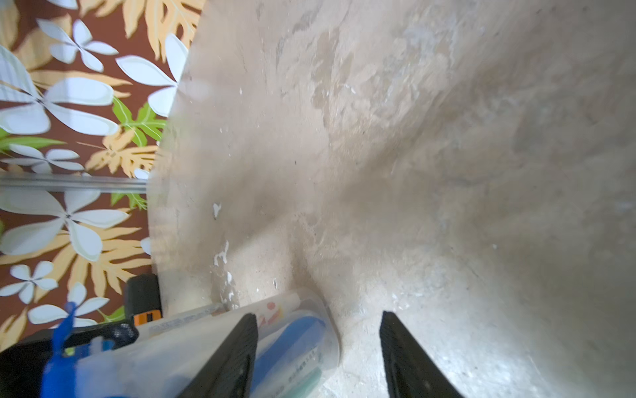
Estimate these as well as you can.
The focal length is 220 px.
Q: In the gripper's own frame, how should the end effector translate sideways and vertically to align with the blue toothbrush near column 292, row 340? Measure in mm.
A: 17 millimetres left and 58 millimetres down
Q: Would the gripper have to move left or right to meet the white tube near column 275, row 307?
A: Left
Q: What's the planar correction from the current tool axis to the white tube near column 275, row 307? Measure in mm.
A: 32 millimetres left and 53 millimetres down
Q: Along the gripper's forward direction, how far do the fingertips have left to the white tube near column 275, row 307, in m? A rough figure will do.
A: 0.05 metres
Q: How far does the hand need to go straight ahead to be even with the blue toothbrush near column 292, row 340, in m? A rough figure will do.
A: 0.03 metres
